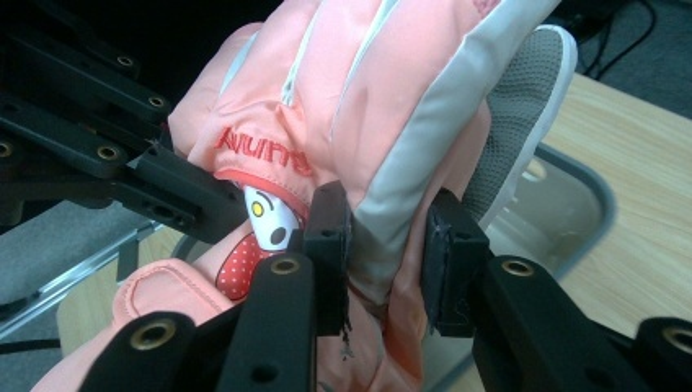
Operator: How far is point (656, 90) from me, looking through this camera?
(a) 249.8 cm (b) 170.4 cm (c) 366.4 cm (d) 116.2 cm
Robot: (d)
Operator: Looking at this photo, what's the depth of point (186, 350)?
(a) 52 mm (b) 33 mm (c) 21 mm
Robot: (a)
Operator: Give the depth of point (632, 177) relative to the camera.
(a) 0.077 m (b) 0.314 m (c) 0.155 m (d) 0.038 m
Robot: (b)
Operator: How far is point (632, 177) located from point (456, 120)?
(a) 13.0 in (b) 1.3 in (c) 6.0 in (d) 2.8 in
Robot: (a)
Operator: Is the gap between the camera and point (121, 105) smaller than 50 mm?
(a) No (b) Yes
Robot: (a)
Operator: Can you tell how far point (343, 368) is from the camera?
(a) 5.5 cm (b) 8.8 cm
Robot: (b)
